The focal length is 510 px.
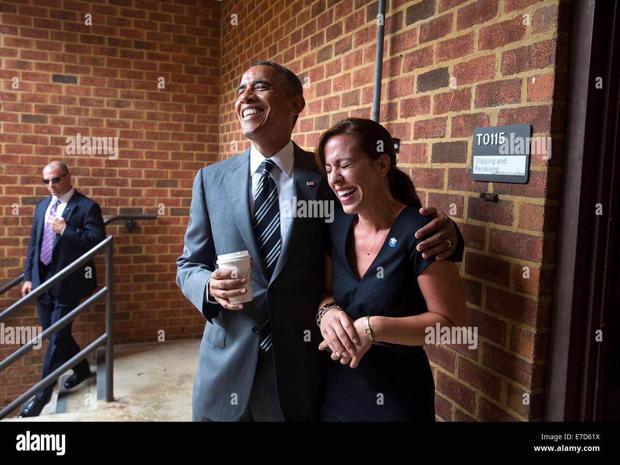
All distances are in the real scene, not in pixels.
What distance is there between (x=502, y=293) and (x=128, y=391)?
9.86 ft

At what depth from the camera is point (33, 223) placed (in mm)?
4084

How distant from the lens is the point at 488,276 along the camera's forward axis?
1.56 m

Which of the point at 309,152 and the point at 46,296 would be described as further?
the point at 46,296

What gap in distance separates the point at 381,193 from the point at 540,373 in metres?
0.66

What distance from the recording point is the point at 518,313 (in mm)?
1449

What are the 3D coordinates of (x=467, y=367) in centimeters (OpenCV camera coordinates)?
(51, 44, 165)

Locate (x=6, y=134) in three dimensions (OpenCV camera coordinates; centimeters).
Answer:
(-262, -85, 435)

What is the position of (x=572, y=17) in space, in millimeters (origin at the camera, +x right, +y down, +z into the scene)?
(688, -564, 1333)

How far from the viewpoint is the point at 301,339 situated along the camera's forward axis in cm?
153

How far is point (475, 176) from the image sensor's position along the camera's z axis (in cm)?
159

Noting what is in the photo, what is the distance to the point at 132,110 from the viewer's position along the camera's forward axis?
4700mm

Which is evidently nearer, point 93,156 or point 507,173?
point 507,173

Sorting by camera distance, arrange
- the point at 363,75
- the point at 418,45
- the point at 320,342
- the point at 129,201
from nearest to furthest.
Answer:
the point at 320,342 → the point at 418,45 → the point at 363,75 → the point at 129,201

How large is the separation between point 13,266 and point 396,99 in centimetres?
387

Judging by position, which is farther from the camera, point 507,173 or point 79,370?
point 79,370

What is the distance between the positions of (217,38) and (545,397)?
4.43 meters

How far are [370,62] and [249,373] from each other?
58.7 inches

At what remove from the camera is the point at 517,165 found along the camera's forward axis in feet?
4.69

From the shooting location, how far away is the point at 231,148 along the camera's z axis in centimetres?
461

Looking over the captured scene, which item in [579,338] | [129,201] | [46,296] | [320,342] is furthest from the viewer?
[129,201]

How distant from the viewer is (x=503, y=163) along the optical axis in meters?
1.47

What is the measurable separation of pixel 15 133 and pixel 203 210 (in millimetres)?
3623
